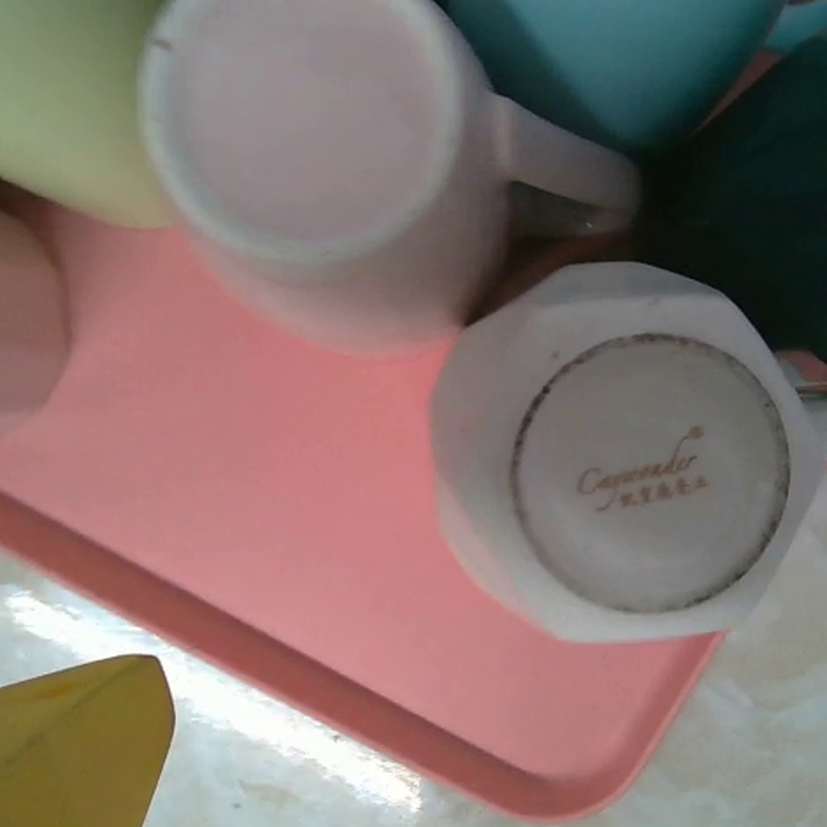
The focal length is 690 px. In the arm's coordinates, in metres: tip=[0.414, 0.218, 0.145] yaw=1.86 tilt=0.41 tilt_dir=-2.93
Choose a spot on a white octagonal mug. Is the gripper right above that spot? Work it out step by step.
White octagonal mug: at (641, 457)
Where the gripper would land: (499, 626)
Gap right in the image ≈ 0.023 m
Gap up in the image ≈ 0.030 m
Image right, in the arm's axes = (cos(yaw), sin(yaw)) = (cos(1.86), sin(1.86)) = (-0.285, 0.958)
Image up, in the arm's axes = (-sin(yaw), cos(yaw)) = (-0.958, -0.285)
Move = gap right × image right + gap up × image up = 0.023 × (-0.285, 0.958) + 0.030 × (-0.958, -0.285) = (-0.035, 0.013) m
Goal = tip + move = (0.414, 0.218) + (-0.035, 0.013) = (0.379, 0.231) m
Distance to move = √((-0.035)² + 0.013²) = 0.037 m
Lined up (within 0.02 m)? 0.037 ≥ 0.02, so no
